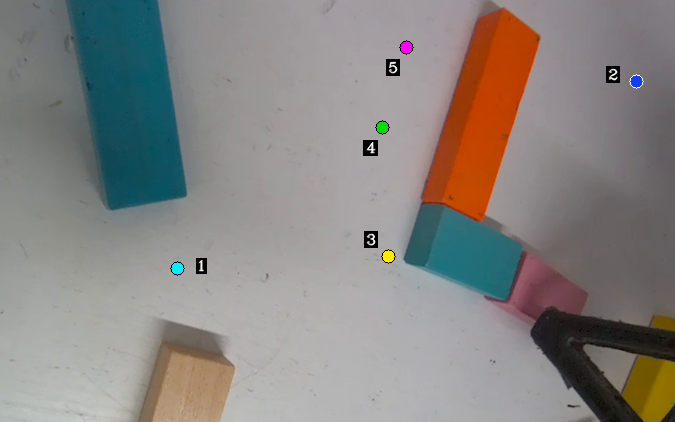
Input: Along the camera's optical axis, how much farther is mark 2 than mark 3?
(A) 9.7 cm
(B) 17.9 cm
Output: (A) 9.7 cm
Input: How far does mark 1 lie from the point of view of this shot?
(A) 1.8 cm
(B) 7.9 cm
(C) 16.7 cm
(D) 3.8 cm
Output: (C) 16.7 cm
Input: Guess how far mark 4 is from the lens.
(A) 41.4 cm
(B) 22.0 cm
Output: (B) 22.0 cm
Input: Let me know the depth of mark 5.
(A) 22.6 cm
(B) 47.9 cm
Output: (A) 22.6 cm
